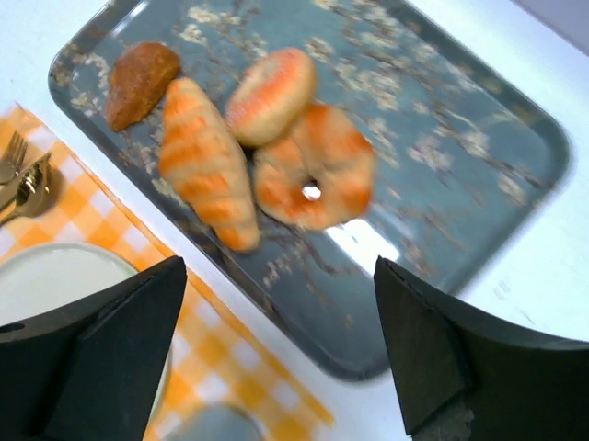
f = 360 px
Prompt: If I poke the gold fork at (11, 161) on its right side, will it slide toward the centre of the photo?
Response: no

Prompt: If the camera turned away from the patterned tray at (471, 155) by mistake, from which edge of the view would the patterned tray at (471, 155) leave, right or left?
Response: right

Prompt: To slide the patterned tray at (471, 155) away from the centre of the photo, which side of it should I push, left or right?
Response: left

